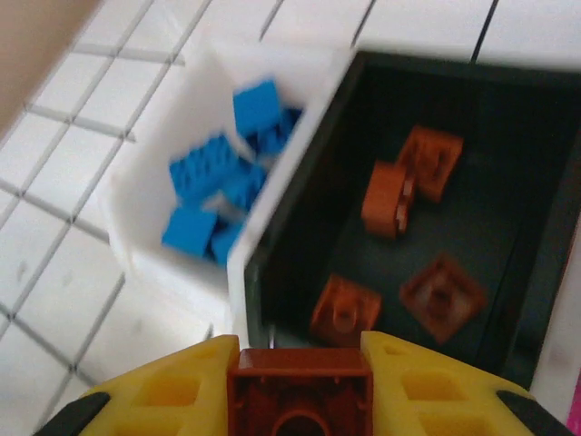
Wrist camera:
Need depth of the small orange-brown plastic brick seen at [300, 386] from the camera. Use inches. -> 3.0 in
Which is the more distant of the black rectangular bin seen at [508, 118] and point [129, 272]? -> Point [129, 272]
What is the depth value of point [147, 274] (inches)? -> 9.6 in
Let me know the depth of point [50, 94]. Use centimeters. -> 45.5 cm
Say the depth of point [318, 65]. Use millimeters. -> 217 mm
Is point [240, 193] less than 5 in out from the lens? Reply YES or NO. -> NO
